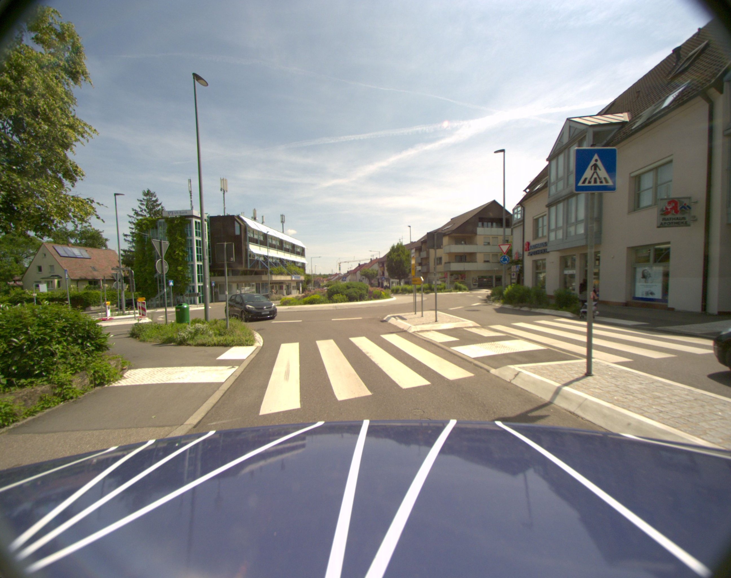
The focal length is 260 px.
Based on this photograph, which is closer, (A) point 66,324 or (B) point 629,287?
(A) point 66,324

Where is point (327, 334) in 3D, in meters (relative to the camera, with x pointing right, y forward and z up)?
(-1.48, 9.55, -1.56)

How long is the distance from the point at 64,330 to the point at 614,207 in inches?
748

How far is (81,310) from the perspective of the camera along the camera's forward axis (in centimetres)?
3862

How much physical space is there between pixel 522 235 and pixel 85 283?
227 ft

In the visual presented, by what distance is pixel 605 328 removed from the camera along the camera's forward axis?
324 inches

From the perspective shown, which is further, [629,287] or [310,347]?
[629,287]

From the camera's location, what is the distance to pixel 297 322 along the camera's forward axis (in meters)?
12.9

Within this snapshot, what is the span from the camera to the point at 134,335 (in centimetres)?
916

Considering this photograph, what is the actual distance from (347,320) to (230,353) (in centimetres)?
664

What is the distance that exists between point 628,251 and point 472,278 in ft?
102

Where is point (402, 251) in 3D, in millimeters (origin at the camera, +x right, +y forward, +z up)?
(6644, 48722, 7566)

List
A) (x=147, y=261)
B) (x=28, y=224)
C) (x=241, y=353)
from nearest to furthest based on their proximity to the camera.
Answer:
(x=28, y=224) < (x=241, y=353) < (x=147, y=261)

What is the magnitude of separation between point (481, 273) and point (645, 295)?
32.1 meters

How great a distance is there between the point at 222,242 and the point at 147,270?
34.7 feet

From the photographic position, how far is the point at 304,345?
26.0ft

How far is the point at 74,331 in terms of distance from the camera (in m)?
3.94

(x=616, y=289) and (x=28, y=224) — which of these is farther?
(x=616, y=289)

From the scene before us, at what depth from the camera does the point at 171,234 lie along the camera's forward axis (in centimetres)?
3646

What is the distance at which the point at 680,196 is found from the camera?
9.46m

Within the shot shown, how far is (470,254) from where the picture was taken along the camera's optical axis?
42251mm

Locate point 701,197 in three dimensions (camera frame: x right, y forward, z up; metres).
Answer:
(11.49, 8.81, 3.23)

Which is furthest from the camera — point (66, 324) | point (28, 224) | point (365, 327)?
point (365, 327)
